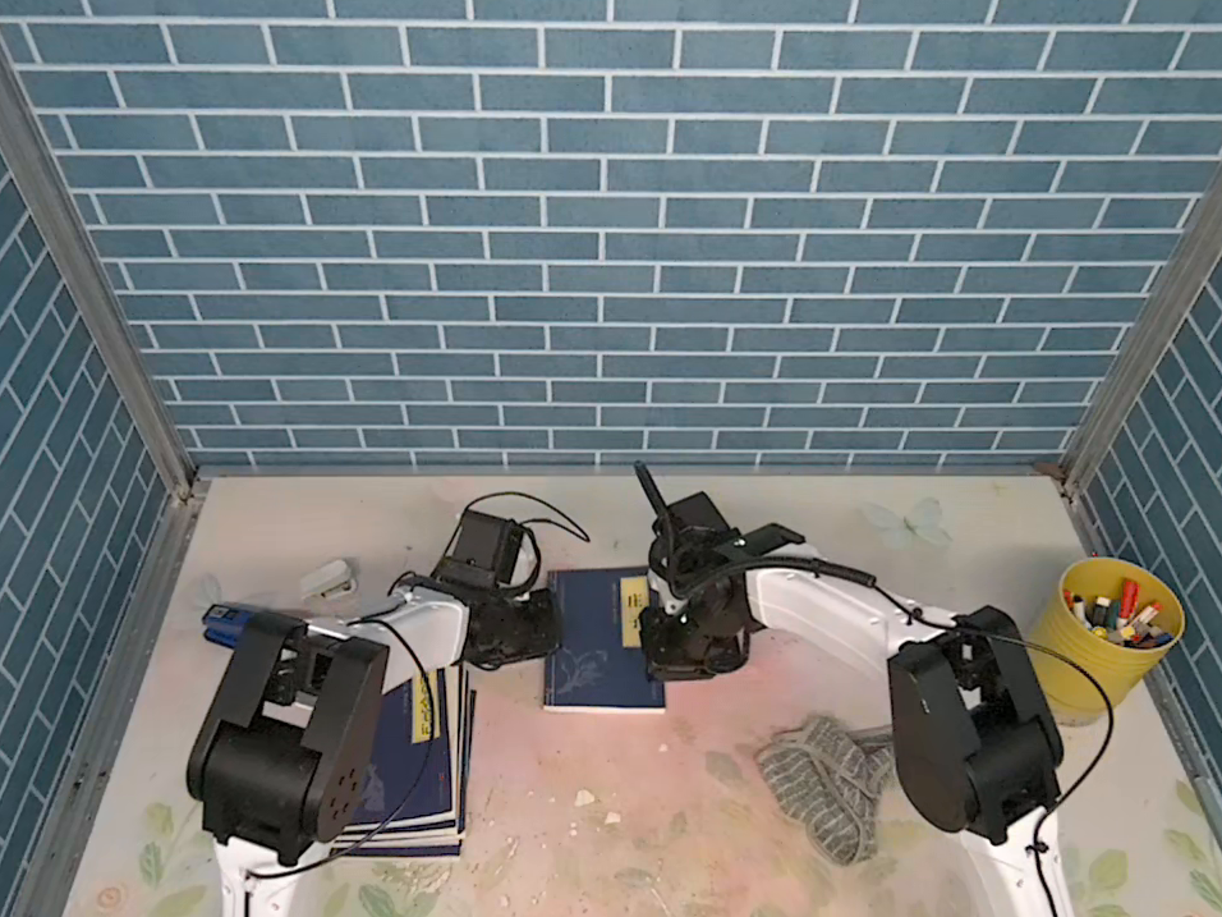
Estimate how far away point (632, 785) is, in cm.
95.9
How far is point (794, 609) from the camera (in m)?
0.719
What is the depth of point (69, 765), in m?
1.016
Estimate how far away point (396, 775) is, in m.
0.908
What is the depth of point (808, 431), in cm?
123.5
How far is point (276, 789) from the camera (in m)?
0.562
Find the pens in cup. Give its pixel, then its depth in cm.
(1121, 620), 95.9 cm
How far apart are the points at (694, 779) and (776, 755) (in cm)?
8.7
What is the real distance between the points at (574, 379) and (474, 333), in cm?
13.6
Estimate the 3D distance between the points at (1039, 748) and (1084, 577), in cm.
39.4
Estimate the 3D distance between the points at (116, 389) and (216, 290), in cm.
18.5
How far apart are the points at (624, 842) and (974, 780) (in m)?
0.406
